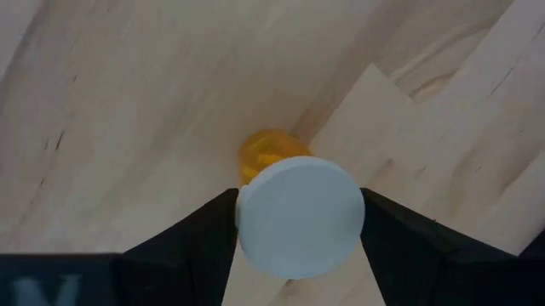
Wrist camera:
distance camera pixel (173, 156)
(in centimeters)
15
distance pixel (161, 235) and pixel (427, 205)
(in centimeters)
17
how far is pixel (395, 286) from pixel (155, 30) in real life
(in centimeters)
14
Give an estimate of the distance between pixel (173, 156) and pixel (485, 218). (in centimeters)
22
What's the camera's distance to pixel (395, 286) (centimeters)?
8
